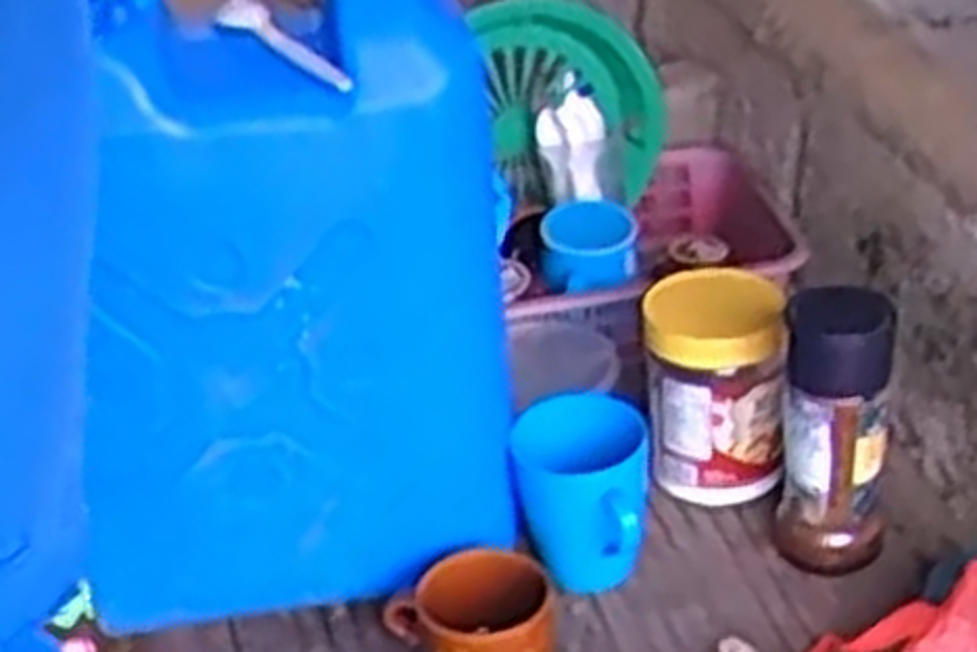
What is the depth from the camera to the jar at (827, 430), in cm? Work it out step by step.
Edge pixels: (845, 285), (827, 576)
True size across the view ≈ 18.9 cm
Size in pixels = sqrt((845 - 827)^2 + (576 - 285)^2) = 292 px
Focal length ≈ 1620 px
Distance = focal length * true size / size in pixels = 1620 * 18.9 / 292 = 104.9 cm
